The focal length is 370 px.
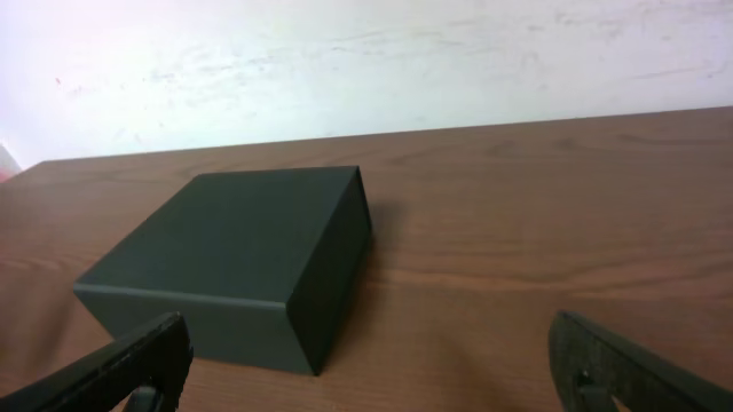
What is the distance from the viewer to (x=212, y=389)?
0.29m

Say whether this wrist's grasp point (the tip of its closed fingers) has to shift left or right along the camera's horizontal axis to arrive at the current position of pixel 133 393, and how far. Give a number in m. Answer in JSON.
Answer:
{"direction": "left", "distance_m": 0.052}

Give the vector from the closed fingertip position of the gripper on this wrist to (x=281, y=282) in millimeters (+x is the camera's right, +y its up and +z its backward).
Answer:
(-56, -19, -162)

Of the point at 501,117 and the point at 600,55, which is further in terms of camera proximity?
the point at 501,117

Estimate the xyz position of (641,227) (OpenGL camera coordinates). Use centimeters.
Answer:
(25.9, -2.2, -34.2)

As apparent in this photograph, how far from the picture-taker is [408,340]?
0.29m

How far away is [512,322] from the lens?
287 mm

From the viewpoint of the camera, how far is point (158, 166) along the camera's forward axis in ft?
2.35

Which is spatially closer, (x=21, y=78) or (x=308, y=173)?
(x=308, y=173)

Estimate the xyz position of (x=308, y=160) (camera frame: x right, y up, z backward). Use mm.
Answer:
(-88, 70, -604)

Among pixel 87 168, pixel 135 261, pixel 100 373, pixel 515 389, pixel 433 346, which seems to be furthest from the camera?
pixel 87 168

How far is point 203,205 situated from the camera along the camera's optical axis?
0.37 meters

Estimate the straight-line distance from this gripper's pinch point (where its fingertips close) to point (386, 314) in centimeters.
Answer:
23.2

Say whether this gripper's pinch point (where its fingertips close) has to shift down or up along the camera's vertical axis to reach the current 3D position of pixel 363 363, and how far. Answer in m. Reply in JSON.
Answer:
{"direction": "down", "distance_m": 0.087}

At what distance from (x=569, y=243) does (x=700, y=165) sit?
0.20 metres

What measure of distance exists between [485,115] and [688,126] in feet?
0.84

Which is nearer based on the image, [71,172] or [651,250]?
[651,250]

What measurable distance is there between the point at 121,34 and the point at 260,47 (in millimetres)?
298

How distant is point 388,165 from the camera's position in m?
0.54

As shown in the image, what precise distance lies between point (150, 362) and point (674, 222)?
0.42m

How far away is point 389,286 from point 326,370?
94 mm

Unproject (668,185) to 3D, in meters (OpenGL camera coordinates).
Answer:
(0.317, 0.019, -0.382)

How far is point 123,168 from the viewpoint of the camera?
0.74 meters

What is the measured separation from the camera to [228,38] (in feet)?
2.11

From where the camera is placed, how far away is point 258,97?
69.1 centimetres

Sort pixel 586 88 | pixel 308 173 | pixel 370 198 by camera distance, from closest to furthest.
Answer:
pixel 308 173
pixel 370 198
pixel 586 88

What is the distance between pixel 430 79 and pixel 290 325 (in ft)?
1.52
